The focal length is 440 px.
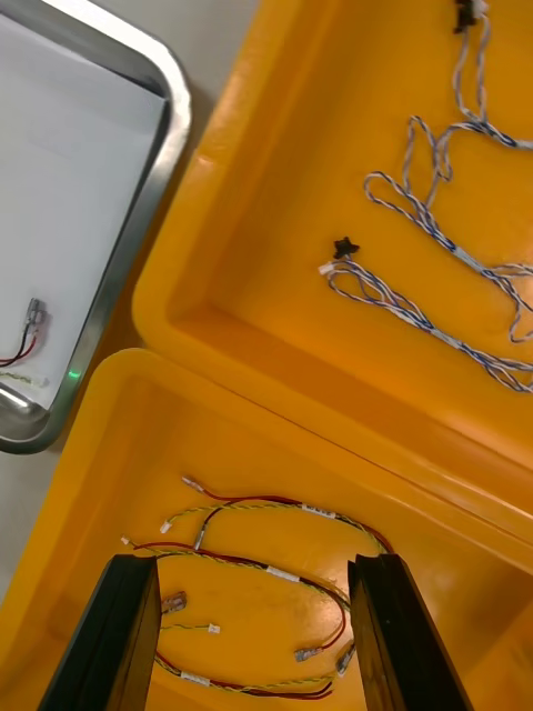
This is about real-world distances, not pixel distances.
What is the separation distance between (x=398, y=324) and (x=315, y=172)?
101 millimetres

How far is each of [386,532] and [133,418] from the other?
0.19 m

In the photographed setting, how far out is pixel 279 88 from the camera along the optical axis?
0.21m

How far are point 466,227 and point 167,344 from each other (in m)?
0.18

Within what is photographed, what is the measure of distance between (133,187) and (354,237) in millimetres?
133

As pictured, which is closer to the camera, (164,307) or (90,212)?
(164,307)

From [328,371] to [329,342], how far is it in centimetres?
1.9

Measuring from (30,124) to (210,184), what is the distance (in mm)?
143

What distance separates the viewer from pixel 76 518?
10.68 inches

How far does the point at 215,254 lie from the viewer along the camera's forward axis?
25.9 centimetres

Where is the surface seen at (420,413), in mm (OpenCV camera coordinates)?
(102, 37, 274)

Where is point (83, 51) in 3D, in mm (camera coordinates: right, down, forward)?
(-97, -170, 242)

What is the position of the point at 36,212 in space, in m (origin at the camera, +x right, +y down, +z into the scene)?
(-0.137, -0.088, 0.269)

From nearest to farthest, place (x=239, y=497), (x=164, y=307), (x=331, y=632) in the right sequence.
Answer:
(x=164, y=307), (x=239, y=497), (x=331, y=632)

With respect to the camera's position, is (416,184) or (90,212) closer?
(416,184)

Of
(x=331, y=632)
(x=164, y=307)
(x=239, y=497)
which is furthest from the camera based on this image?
(x=331, y=632)

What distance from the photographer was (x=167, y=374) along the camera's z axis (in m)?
0.22

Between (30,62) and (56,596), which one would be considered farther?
(56,596)

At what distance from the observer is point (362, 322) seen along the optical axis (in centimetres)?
26.6

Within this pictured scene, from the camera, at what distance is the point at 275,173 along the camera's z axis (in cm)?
25.1

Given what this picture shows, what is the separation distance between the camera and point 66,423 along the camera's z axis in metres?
0.27

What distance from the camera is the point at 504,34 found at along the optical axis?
22.0 centimetres

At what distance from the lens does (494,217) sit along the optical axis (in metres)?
0.24
